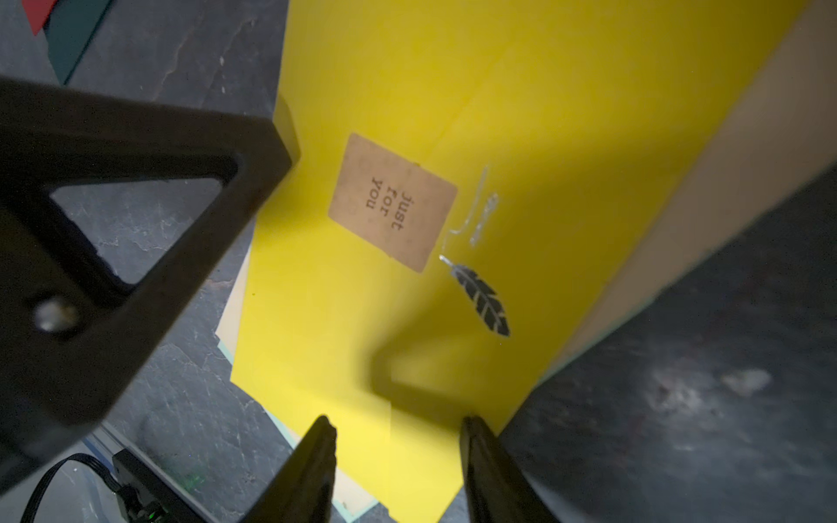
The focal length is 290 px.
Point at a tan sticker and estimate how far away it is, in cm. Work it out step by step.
Location: (392, 200)
Opposite edges: (366, 241), (409, 161)
Size in the image = √((409 − 366)² + (241 − 161)²) = 91 px
Real size ≈ 2.7 cm
Distance from the camera = focal length × real size / size in the image = 290 × 2.7 / 91 = 8.6 cm
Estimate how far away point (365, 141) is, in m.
0.09
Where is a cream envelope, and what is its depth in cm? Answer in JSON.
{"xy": [734, 171], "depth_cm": 5.7}
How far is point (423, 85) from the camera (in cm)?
7.7
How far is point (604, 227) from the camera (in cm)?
6.6
